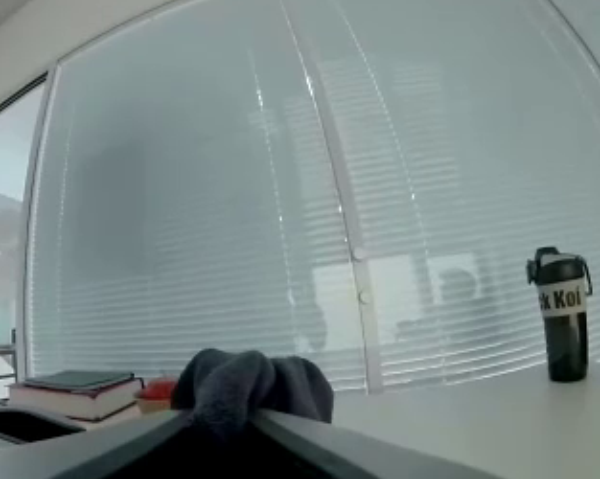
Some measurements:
Report the depth value at point (135,22).
1: 101 cm
2: 10 cm
3: 47 cm
4: 21 cm
=> 1: 101 cm
how far past point (158,313) is point (129,123), depth-wise
1: 37 cm
2: 169 cm
3: 18 cm
4: 79 cm
=> 3: 18 cm
Next, the distance between point (91,25) and point (119,52).
1: 19 cm
2: 41 cm
3: 9 cm
=> 2: 41 cm
Ranking point (422,204) and point (91,25) by distance from the camera, which comes out farther?
1: point (91,25)
2: point (422,204)
=> 1: point (91,25)
Which is further into the scene, point (346,420) or point (119,52)?
1: point (119,52)
2: point (346,420)
=> 1: point (119,52)
Can you measure point (422,204) to point (135,22)?
1: 245 cm
2: 137 cm
=> 2: 137 cm
